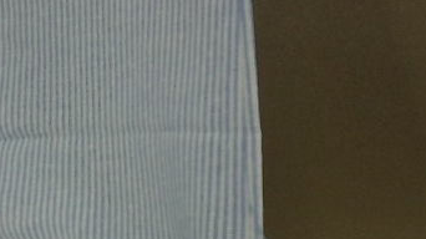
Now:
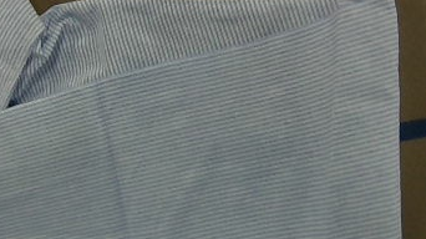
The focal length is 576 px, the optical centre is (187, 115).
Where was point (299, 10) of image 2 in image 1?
out of view
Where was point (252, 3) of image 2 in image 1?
out of view
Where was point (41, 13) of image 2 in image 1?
out of view
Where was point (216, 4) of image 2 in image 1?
out of view
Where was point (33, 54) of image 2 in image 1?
out of view
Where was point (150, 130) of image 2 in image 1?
out of view
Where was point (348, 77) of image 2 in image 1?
out of view
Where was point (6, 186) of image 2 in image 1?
out of view
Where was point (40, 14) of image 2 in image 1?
out of view
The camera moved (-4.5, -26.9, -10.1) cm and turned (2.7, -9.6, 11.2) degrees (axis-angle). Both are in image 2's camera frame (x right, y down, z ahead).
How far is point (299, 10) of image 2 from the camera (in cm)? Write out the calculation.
In image 1: out of view, so can't triangulate
Estimated depth ≈ 31.3 cm
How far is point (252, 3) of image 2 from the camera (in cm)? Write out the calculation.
In image 1: out of view, so can't triangulate
Estimated depth ≈ 31.8 cm
